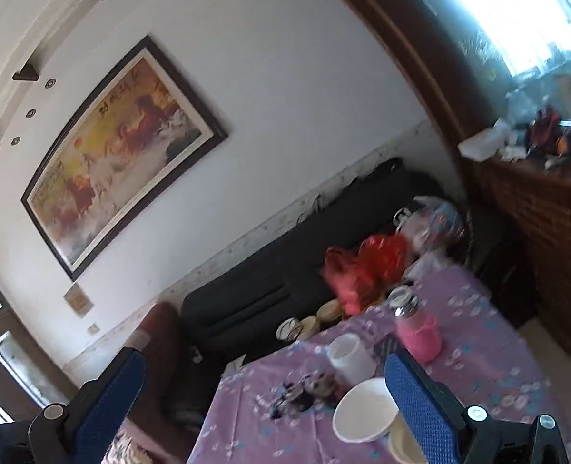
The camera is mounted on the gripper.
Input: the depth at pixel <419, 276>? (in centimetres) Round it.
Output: Pixel <419, 276> sits 117 centimetres from the camera.
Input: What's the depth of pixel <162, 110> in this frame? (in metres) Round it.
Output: Pixel <162, 110> appears at a camera distance of 1.72 metres.
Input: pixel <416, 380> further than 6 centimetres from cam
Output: yes
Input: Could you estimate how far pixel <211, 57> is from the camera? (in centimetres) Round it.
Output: The distance from the camera to pixel <211, 57> is 162 centimetres.
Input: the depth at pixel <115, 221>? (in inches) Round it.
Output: In this image, the depth of pixel <115, 221> is roughly 77 inches.
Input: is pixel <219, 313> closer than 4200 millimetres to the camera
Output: yes
